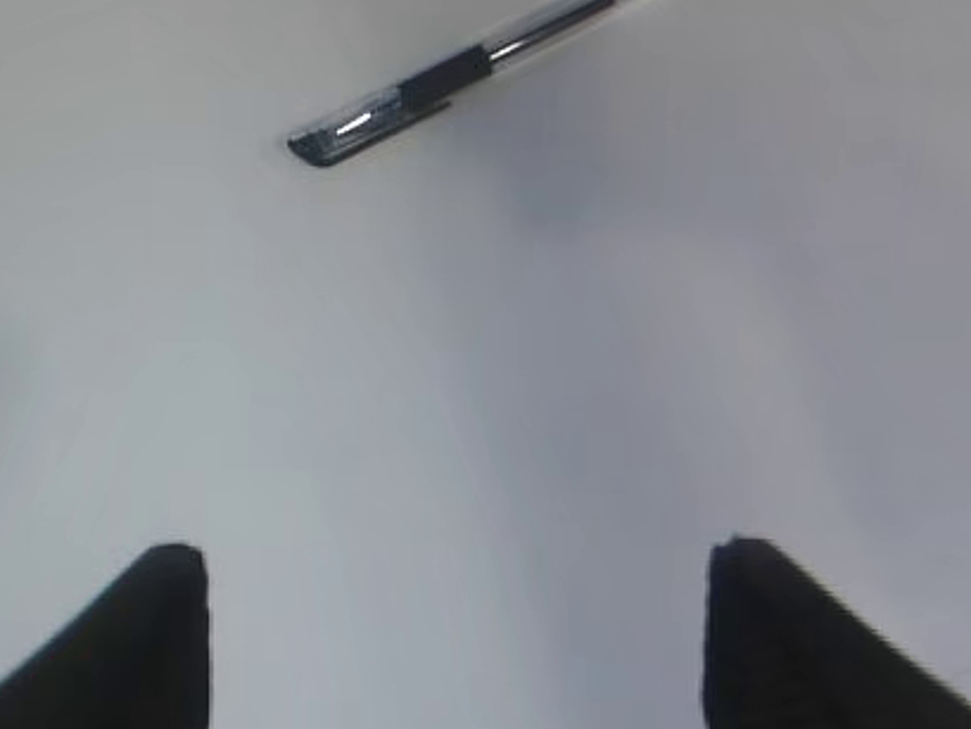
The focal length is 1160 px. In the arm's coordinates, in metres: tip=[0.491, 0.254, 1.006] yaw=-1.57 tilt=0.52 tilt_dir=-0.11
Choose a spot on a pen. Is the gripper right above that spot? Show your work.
Pen: at (502, 41)
Going straight down, the gripper lands at: (396, 540)
Error right in the picture: about 0.031 m
Error up in the picture: about 0.157 m
Picture right, in the arm's axes = (cos(yaw), sin(yaw)) = (cos(-1.57), sin(-1.57)) = (0.001, -1.000)
Picture up, in the arm's axes = (-sin(yaw), cos(yaw)) = (1.000, 0.001)
Move = error right * picture right + error up * picture up = 0.031 * (0.001, -1.000) + 0.157 * (1.000, 0.001) = (0.157, -0.031) m
Goal = tip + move = (0.491, 0.254) + (0.157, -0.031) = (0.648, 0.223) m
Length of the move = sqrt(0.157^2 + (-0.031)^2) = 0.160 m
Lined up (within 0.02 m)? 0.160 >= 0.02, so no
